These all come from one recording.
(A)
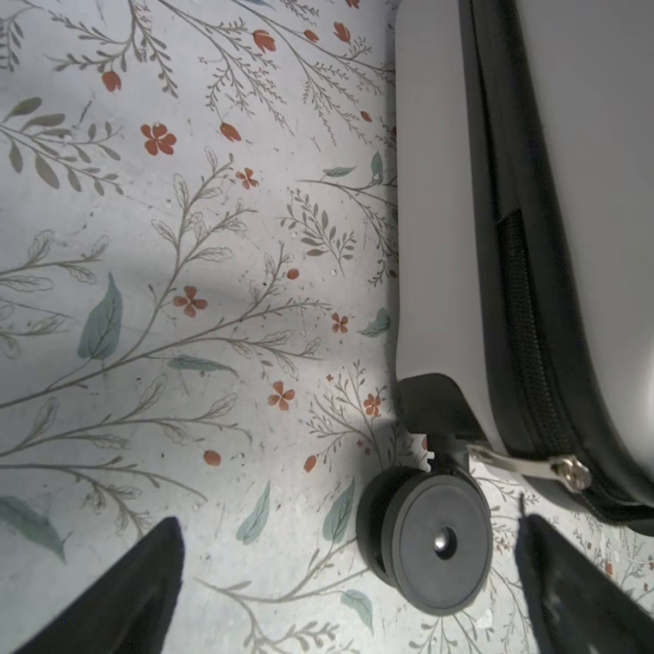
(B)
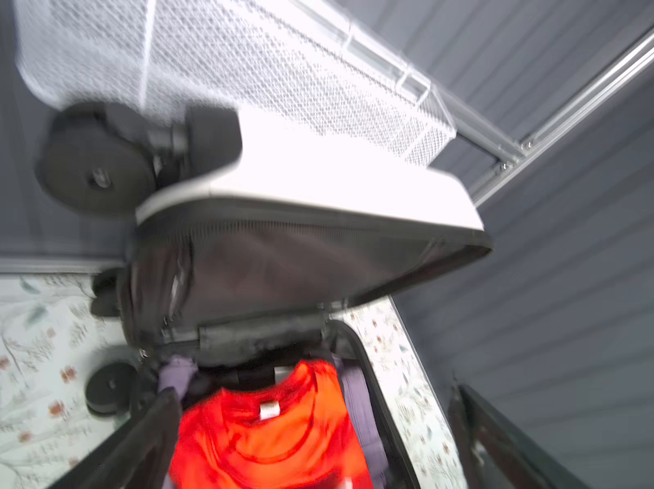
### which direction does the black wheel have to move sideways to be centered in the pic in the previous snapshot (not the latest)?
left

